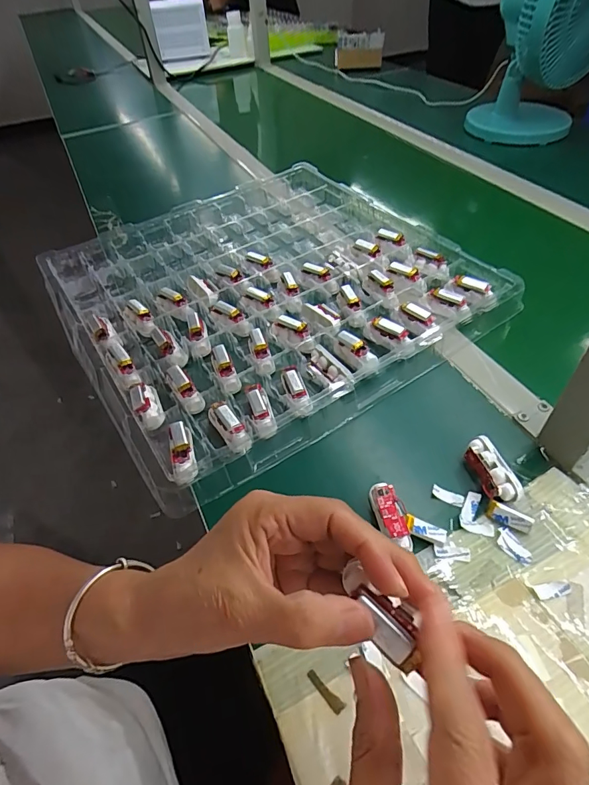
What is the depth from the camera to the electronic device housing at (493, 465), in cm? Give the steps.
Edges: (470, 441), (514, 502)
Real size across the line of sight ≈ 6.4 cm
Apparent size = √((514 - 470)² + (502 - 441)²) = 75 px
Focal length ≈ 430 px
Depth = focal length × real size / apparent size = 430 × 6.4 / 75 = 36.7 cm
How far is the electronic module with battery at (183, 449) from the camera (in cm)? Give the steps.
Edges: (178, 421), (187, 484)
Real size across the line of sight ≈ 5.8 cm
Apparent size = √((187 - 178)² + (484 - 421)²) = 64 px
Depth = focal length × real size / apparent size = 430 × 5.8 / 64 = 39.0 cm
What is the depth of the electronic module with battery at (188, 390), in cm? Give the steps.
Edges: (169, 367), (200, 413)
Real size across the line of sight ≈ 5.7 cm
Apparent size = √((200 - 169)² + (413 - 367)²) = 55 px
Depth = focal length × real size / apparent size = 430 × 5.7 / 55 = 44.6 cm
